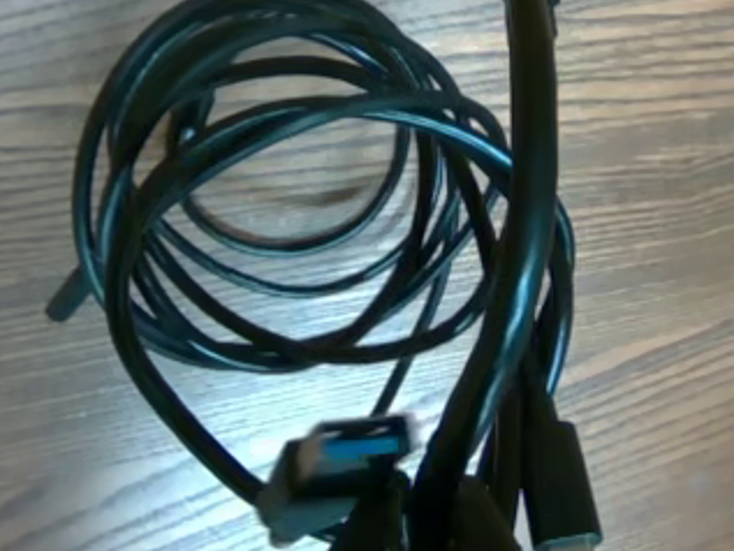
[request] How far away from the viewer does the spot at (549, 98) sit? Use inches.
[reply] 3.5
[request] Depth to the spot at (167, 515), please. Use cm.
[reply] 36.1
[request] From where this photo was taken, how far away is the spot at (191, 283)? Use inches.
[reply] 11.7
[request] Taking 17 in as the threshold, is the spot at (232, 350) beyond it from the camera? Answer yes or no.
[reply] No
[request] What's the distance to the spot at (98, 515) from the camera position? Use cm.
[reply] 35.5
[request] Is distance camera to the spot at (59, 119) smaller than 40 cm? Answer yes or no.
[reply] Yes
